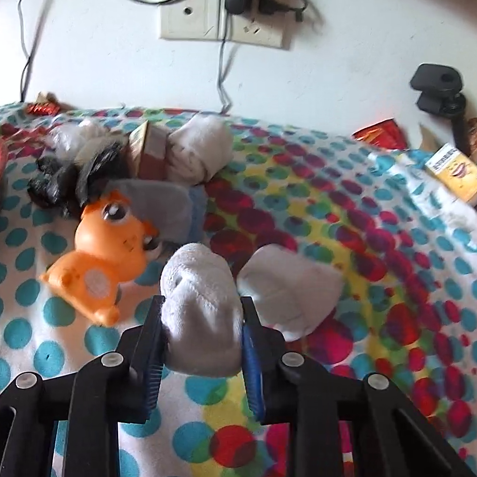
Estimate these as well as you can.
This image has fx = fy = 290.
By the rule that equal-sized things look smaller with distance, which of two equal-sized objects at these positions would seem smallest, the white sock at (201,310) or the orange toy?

The orange toy.

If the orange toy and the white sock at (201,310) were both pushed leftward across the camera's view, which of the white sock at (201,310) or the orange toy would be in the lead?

The orange toy.

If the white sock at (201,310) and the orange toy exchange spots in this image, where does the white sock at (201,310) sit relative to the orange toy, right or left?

Left.

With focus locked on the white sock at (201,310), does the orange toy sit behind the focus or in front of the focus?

Behind the focus.

